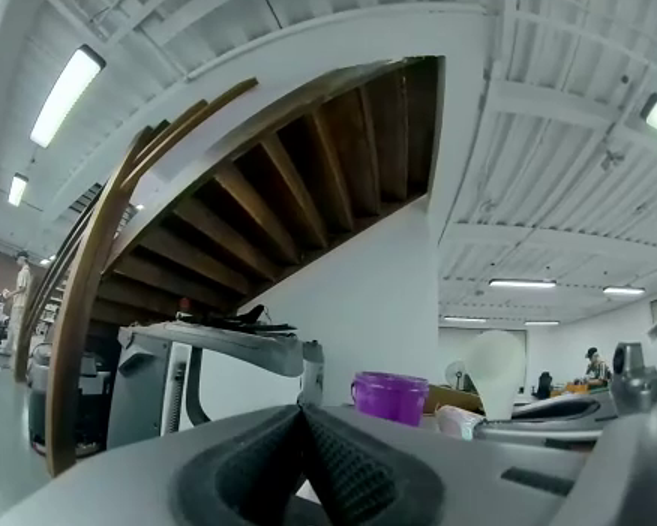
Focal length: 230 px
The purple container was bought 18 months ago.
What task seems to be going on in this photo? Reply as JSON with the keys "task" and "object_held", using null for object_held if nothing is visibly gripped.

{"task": "moving a gripper around an indoor workspace", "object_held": null}

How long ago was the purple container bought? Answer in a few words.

18 months ago

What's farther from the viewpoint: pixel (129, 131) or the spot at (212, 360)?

That would be pixel (129, 131).

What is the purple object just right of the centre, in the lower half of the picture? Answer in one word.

Bucket

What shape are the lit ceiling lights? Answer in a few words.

Long, narrow rectangles

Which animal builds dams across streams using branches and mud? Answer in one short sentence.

Beavers build dams across streams.

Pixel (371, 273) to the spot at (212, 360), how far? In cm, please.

roughly 154.9 centimetres

